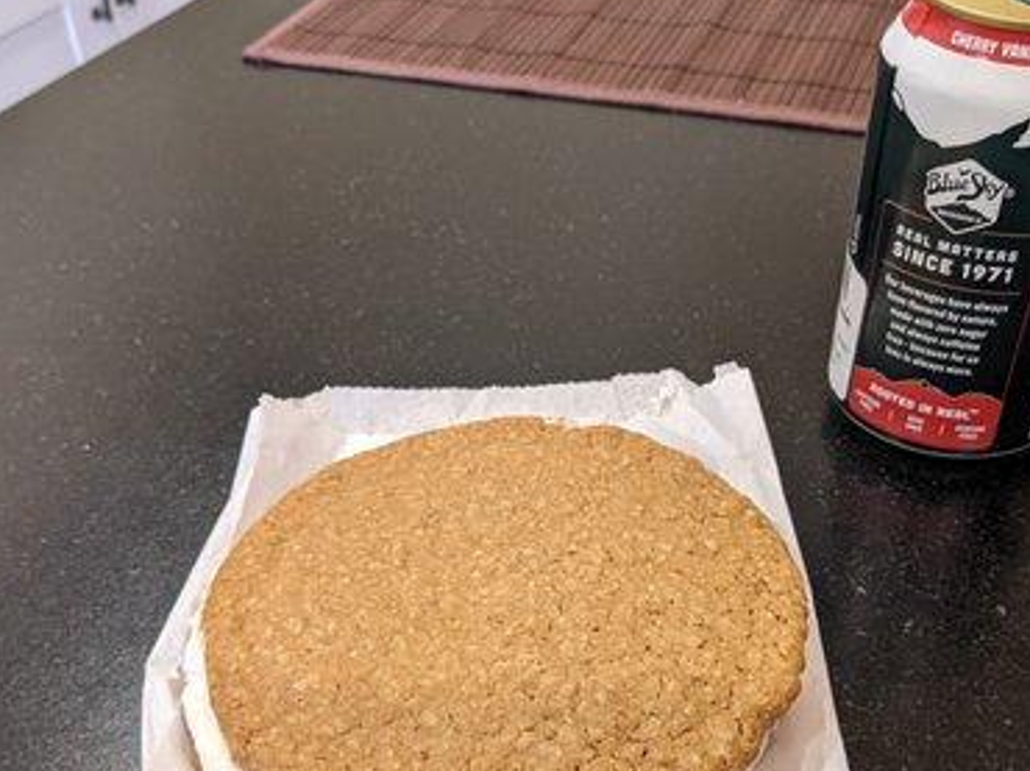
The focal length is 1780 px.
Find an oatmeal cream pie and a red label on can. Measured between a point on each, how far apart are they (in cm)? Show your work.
Oatmeal cream pie: pixel (491, 658), depth ≈ 38.5 cm
Red label on can: pixel (925, 413), depth ≈ 44.8 cm
Offset across the image ≈ 12.2 cm
Depth offset = 44.8 - 38.5 = 6.3 cm
Distance = √(offset across the image² + depth offset²) = √(12.2² + 6.3²) = 13.7 cm
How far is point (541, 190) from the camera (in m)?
0.603
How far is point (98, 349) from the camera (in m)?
0.527
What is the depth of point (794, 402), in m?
0.495
